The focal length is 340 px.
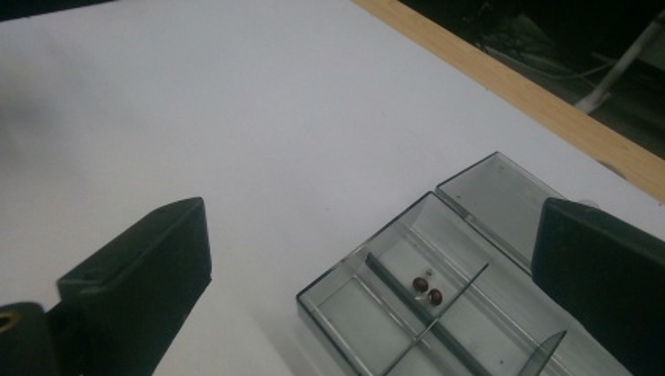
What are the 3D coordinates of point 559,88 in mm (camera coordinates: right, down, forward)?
(1055, -466, 1563)

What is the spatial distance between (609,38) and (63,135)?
183.9 cm

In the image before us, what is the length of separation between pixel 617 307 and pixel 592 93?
1.83m

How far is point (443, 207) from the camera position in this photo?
254mm

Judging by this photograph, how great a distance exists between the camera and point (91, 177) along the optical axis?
28.0 centimetres

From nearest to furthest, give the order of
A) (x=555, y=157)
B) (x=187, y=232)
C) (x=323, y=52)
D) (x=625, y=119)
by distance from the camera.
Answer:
(x=187, y=232) → (x=555, y=157) → (x=323, y=52) → (x=625, y=119)

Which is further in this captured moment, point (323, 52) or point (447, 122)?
point (323, 52)

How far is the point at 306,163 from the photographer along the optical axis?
11.99 inches

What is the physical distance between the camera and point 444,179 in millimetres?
303

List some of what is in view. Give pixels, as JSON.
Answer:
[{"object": "clear plastic divided box", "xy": [408, 314]}]

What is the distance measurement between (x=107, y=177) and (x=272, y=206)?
5.52 inches

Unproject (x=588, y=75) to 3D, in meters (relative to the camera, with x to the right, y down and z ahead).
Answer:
(1.165, -0.512, 1.525)

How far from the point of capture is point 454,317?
0.23 m

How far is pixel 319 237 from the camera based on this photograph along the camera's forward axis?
0.860 feet

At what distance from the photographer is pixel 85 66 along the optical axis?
36.3 centimetres

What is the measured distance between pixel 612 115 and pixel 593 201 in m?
1.53

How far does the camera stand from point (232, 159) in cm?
30.3

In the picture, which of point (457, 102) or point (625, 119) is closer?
point (457, 102)
